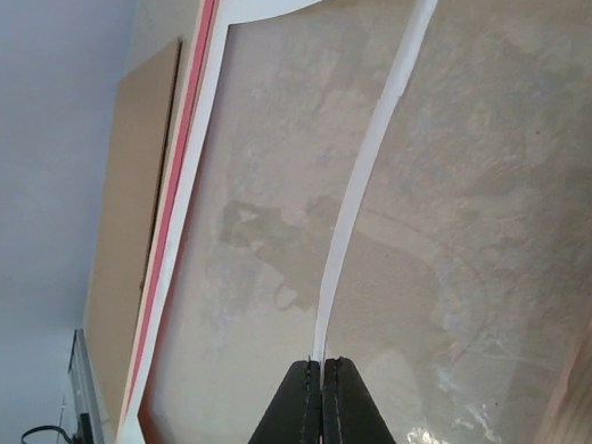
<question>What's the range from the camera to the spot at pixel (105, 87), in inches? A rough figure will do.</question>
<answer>About 28 inches.</answer>
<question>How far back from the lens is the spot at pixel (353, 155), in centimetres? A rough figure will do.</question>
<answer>About 19 centimetres.</answer>
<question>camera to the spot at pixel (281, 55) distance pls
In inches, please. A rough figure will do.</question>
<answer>About 10 inches.</answer>
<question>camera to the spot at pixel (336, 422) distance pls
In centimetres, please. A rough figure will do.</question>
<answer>About 7 centimetres.</answer>
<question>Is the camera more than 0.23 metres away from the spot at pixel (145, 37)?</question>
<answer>Yes.</answer>
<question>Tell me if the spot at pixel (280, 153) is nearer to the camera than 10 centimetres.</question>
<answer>No.</answer>
